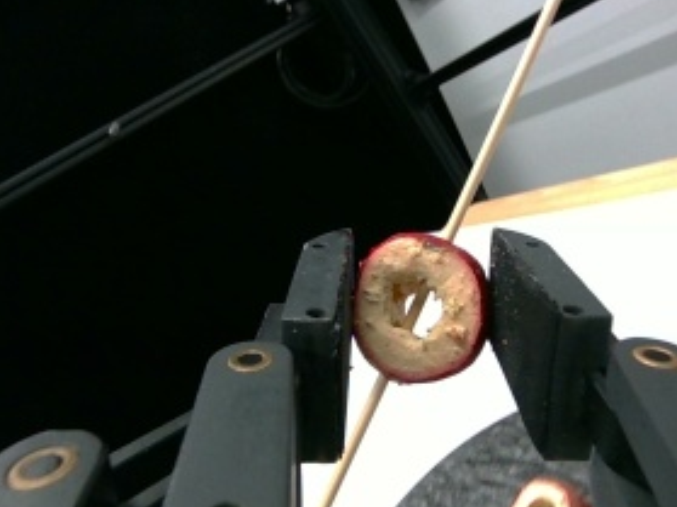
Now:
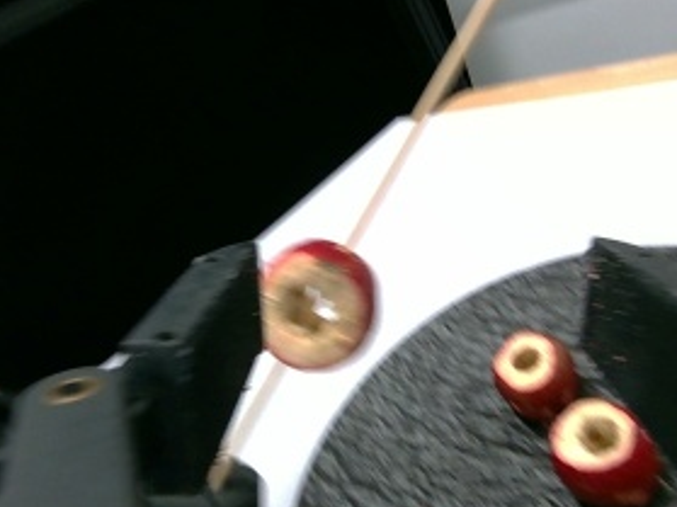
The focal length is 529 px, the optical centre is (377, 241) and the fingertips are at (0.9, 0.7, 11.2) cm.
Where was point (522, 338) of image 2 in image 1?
[537, 486]
